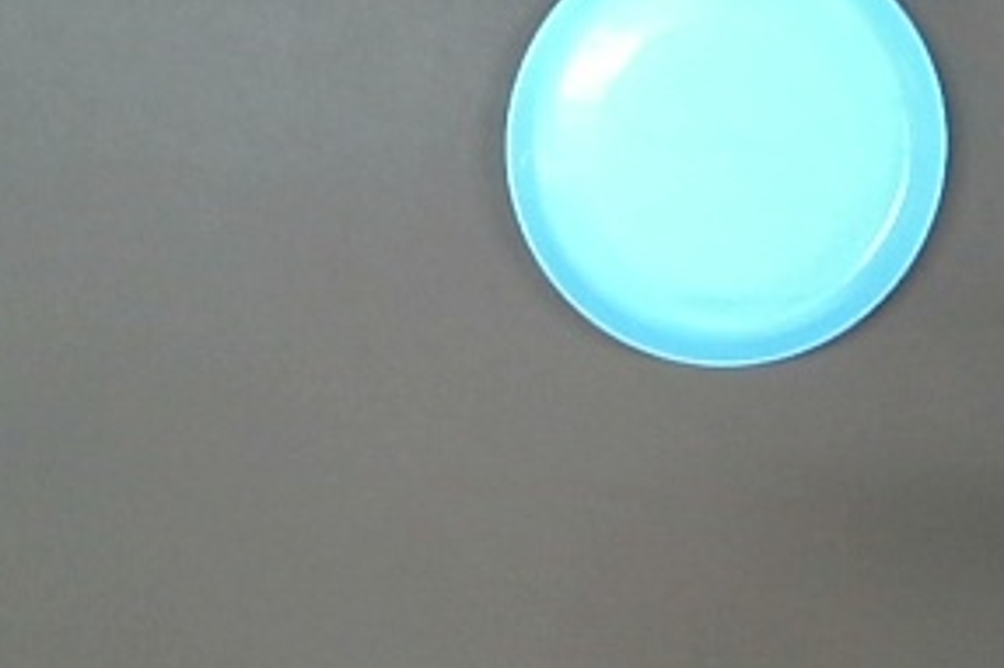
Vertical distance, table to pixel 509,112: 17 millimetres.
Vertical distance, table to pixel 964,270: 0 millimetres.
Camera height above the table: 596 millimetres.
